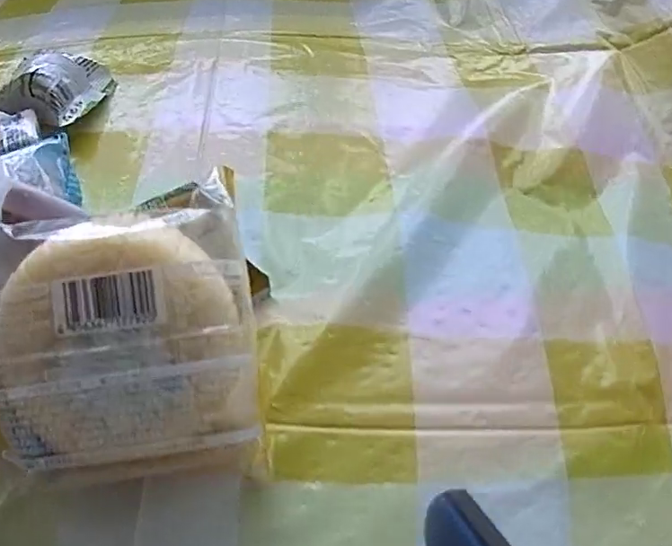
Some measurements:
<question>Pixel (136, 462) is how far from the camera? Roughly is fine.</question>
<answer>14 centimeters.</answer>
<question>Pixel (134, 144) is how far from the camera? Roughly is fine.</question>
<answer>25 centimeters.</answer>
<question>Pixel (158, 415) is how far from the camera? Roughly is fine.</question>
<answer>13 centimeters.</answer>
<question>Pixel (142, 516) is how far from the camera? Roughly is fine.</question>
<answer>15 centimeters.</answer>
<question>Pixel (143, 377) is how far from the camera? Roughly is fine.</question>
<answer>13 centimeters.</answer>
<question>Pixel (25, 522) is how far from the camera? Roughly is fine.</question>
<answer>14 centimeters.</answer>
